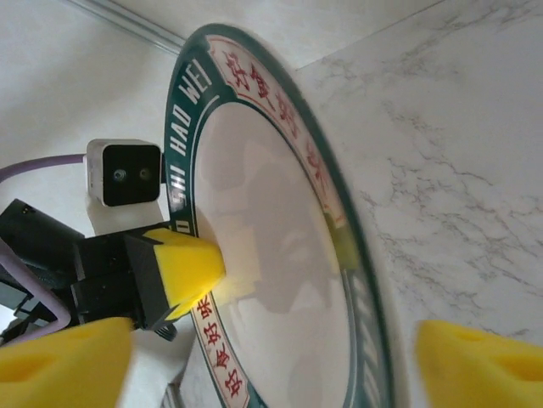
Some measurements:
Is point (351, 35) or is point (33, 68) the farther one from the camera?
Point (33, 68), by depth.
Is point (513, 286) or is point (424, 115) the farther one from the camera?
Point (424, 115), by depth.
Is point (531, 135) or is point (207, 303) the farther one from the camera?
Point (531, 135), by depth.
